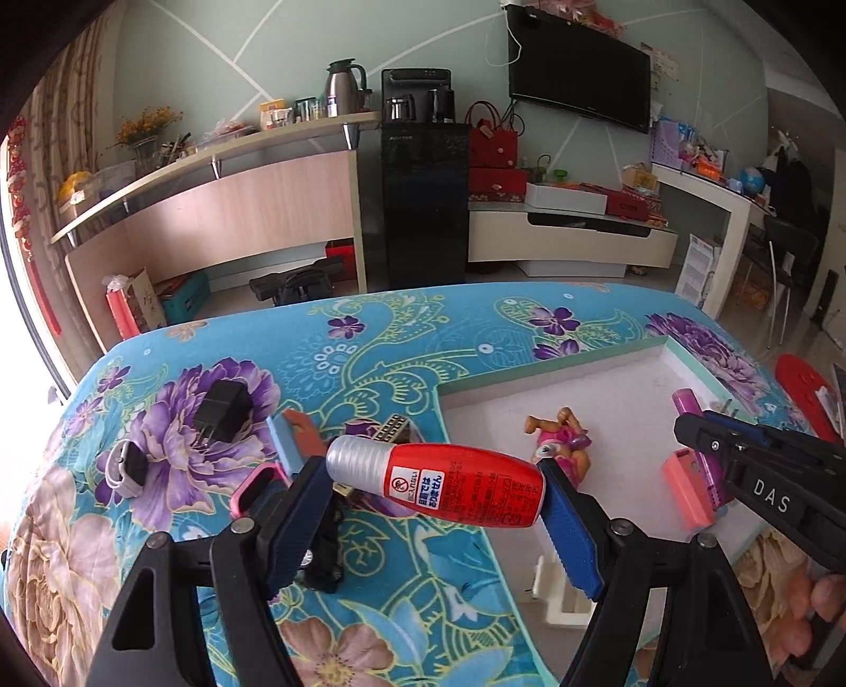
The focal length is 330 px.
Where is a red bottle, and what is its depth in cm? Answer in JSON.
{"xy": [465, 485], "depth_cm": 9.7}
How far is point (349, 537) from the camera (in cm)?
18.9
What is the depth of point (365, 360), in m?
0.32
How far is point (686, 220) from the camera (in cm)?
152.3
